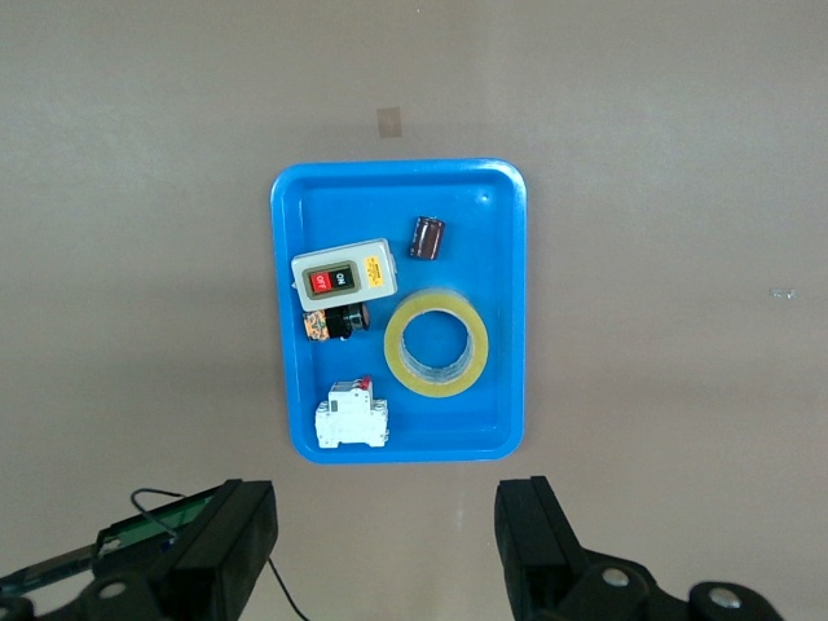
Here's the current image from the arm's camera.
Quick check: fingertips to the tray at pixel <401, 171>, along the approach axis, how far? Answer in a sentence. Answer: Measured along the approach axis, the fingertips are short of the tray at pixel <401, 171> by 36.1 cm.
